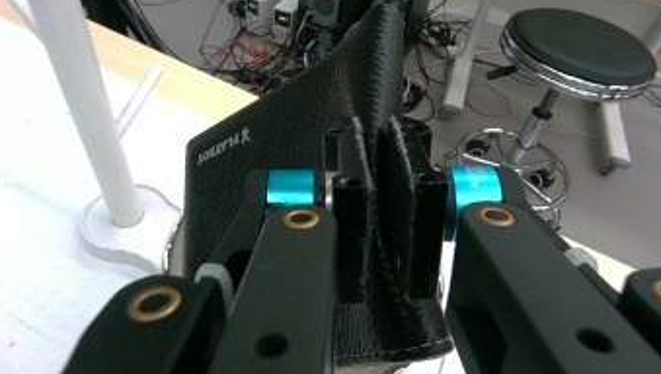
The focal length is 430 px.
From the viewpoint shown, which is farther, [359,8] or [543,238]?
[359,8]

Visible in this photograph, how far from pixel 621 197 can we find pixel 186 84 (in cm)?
142.1

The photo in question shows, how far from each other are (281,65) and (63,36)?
1.380m

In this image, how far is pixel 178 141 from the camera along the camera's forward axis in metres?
0.359

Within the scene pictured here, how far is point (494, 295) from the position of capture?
63 millimetres

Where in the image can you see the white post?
[82, 90]

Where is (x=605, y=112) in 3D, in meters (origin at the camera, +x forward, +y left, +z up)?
(1.538, -1.021, 0.279)

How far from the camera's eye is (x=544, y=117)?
102.2 cm

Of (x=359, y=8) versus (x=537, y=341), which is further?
(x=359, y=8)

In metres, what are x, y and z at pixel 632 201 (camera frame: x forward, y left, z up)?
(1.338, -0.974, -0.047)

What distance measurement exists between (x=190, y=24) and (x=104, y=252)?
169.0cm

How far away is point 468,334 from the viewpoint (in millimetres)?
75

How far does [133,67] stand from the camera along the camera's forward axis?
44.4cm

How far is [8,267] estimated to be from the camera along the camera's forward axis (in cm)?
26.8

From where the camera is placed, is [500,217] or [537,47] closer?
[500,217]

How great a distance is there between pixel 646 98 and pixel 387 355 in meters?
2.204

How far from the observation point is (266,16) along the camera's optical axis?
1.656 meters

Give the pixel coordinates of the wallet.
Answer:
(316, 129)

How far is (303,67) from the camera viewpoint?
1515 millimetres
